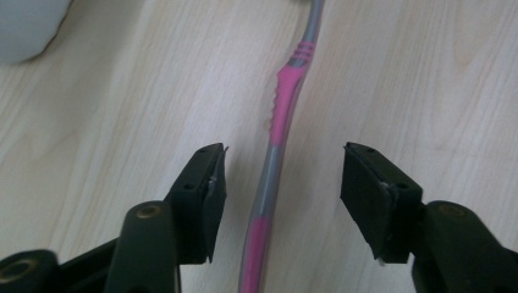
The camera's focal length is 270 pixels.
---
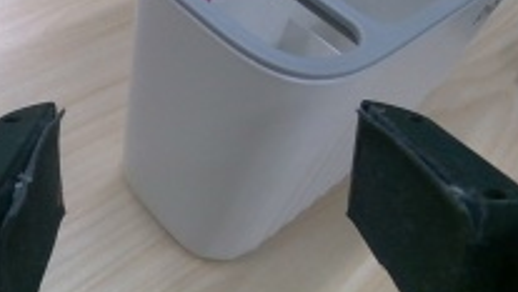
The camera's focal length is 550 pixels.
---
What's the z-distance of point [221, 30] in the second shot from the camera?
136 mm

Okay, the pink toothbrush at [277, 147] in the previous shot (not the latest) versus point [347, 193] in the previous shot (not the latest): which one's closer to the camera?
point [347, 193] in the previous shot (not the latest)

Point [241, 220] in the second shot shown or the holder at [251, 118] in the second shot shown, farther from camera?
point [241, 220] in the second shot shown

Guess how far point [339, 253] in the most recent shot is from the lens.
243 mm

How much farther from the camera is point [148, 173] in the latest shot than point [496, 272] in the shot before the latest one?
157 mm

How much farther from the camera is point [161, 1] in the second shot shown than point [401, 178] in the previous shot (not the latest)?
73 mm

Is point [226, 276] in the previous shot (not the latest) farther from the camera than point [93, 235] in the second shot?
no

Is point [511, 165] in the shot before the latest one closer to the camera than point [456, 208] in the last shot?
no

